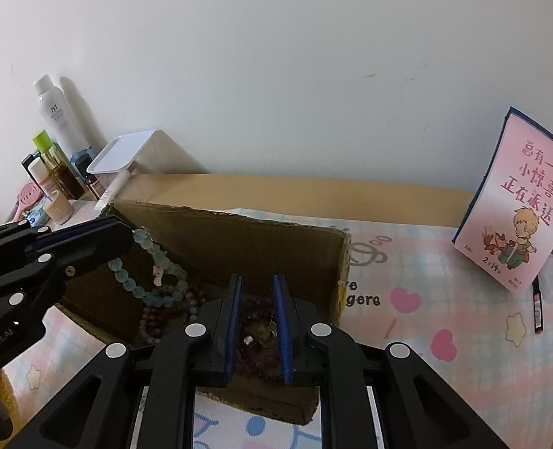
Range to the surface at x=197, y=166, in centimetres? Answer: The surface at x=197, y=166 sits about 39 centimetres away.
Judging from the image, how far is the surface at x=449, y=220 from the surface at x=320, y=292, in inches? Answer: They're about 8 inches apart.
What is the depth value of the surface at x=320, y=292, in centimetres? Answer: Roughly 19 centimetres from the viewpoint.
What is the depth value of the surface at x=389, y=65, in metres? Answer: The camera is 0.22 metres from the surface at x=389, y=65.
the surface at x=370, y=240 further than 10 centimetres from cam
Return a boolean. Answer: True
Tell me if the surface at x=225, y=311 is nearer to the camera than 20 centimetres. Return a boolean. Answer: True
